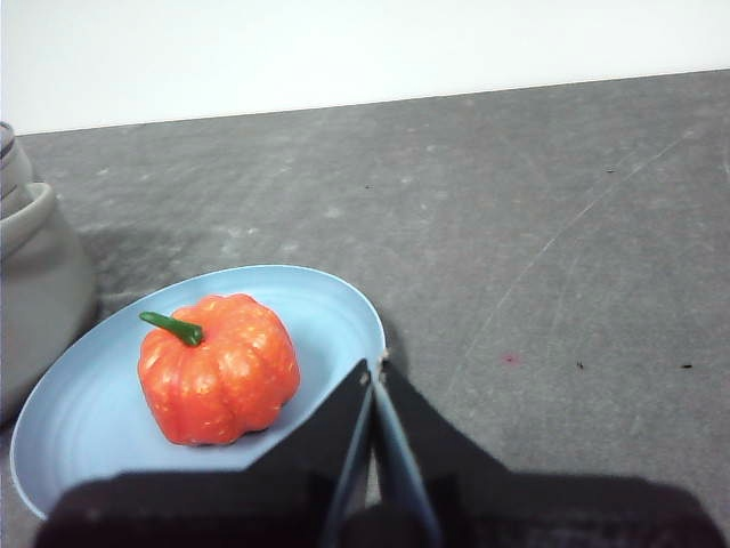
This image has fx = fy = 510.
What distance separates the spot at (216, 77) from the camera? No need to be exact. approx. 0.78 meters
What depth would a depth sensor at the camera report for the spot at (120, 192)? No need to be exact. approx. 0.60 meters
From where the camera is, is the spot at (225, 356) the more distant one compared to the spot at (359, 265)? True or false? false
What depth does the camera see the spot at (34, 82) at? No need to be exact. approx. 0.84 meters
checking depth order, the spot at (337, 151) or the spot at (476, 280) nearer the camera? the spot at (476, 280)
